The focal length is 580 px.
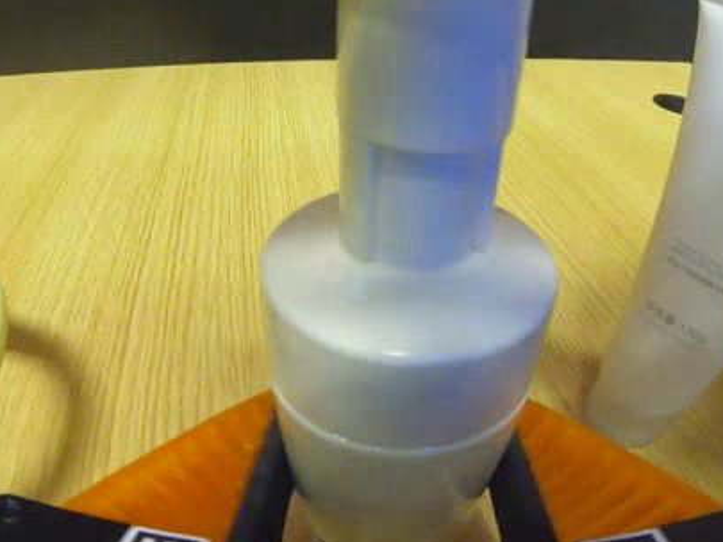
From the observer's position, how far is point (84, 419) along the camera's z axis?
210 mm

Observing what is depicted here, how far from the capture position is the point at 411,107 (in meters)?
0.065

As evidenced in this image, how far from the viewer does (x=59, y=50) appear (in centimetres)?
45.6

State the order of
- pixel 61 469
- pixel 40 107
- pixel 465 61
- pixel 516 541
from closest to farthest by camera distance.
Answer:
pixel 465 61 → pixel 516 541 → pixel 61 469 → pixel 40 107

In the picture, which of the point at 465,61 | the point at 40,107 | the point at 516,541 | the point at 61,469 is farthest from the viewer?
the point at 40,107

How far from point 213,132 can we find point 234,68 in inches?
5.74

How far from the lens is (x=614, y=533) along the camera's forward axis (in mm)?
86

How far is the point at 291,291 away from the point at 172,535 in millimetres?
53

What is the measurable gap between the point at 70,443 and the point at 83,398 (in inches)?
0.98

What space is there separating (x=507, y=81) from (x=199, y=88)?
1.474ft

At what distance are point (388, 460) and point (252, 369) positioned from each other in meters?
0.152

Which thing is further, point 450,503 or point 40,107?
point 40,107

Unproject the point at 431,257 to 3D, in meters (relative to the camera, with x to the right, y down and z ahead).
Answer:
(0.010, -0.002, 0.082)

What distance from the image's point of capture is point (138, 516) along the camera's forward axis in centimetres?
9.5

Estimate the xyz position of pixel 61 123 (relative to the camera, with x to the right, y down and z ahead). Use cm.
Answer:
(-24.3, -12.0, 39.8)

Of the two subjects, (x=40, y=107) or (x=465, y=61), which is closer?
(x=465, y=61)

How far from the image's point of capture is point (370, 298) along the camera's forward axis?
83 mm

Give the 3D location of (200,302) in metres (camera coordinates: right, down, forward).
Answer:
(-0.075, 0.019, 0.264)

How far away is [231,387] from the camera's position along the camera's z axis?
0.230 meters

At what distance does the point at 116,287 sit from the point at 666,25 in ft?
2.002

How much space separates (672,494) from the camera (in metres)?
0.094

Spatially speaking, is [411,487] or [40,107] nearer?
[411,487]

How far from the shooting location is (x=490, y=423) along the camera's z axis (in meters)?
0.094
